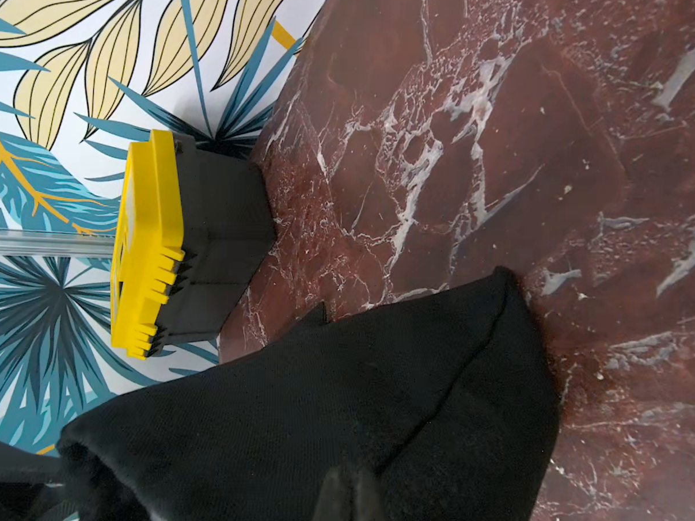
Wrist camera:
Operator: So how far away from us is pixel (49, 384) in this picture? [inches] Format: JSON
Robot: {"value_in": 25.9}
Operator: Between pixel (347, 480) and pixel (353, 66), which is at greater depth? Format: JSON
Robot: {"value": "pixel (353, 66)"}
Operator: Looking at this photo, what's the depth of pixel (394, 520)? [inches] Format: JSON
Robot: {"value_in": 4.8}
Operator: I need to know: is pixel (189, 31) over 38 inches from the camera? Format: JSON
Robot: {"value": false}
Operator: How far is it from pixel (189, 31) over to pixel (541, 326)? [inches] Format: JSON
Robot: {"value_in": 20.3}
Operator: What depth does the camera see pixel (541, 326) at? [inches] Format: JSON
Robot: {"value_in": 9.5}
